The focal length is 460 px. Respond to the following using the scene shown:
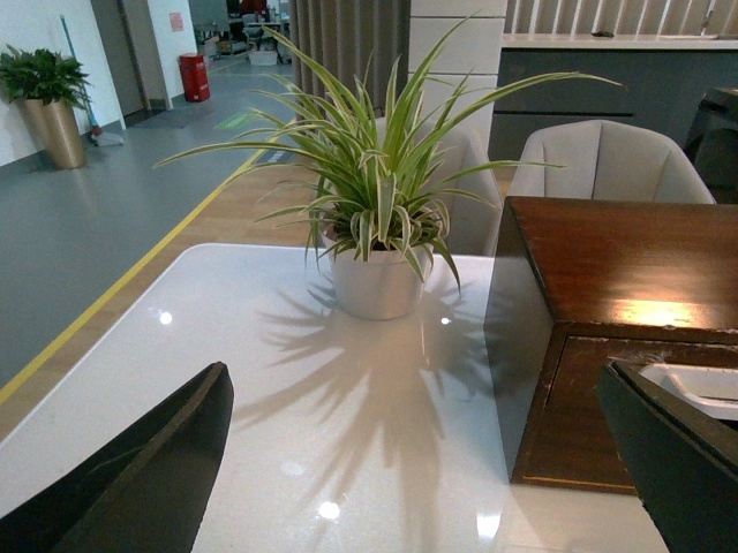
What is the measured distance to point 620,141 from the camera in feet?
3.68

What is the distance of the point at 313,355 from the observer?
25.39 inches

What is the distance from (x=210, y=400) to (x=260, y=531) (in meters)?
0.41

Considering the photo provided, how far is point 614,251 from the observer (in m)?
0.45

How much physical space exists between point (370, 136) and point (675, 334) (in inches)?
16.39

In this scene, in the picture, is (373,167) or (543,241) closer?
(543,241)

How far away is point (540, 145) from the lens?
111.8cm

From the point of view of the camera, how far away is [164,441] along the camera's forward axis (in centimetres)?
7.4

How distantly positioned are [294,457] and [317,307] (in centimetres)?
28.5

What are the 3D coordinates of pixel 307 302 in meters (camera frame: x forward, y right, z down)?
(0.753, -0.100, 0.031)

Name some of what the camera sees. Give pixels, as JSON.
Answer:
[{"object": "spider plant", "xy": [381, 173]}]

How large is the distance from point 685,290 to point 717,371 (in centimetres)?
7.2

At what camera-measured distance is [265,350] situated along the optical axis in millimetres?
655

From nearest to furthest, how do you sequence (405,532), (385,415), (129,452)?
(129,452), (405,532), (385,415)

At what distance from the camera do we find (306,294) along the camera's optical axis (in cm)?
77.2

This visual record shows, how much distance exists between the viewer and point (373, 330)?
691 millimetres

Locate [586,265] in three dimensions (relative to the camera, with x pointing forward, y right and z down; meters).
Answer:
(0.429, 0.204, -0.016)
